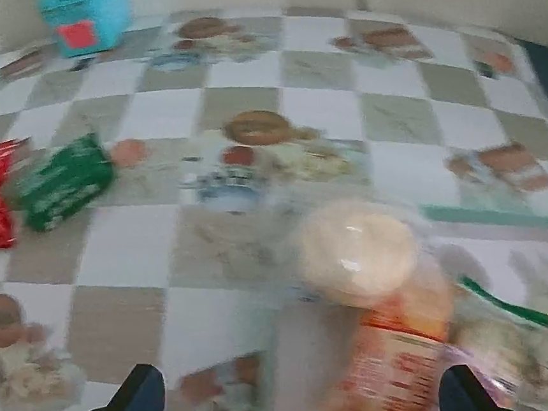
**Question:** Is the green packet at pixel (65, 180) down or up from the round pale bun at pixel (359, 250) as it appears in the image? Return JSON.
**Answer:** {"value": "up"}

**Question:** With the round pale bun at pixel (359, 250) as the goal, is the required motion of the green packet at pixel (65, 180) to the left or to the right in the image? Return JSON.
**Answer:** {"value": "right"}

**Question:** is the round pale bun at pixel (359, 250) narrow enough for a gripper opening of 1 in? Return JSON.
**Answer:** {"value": false}

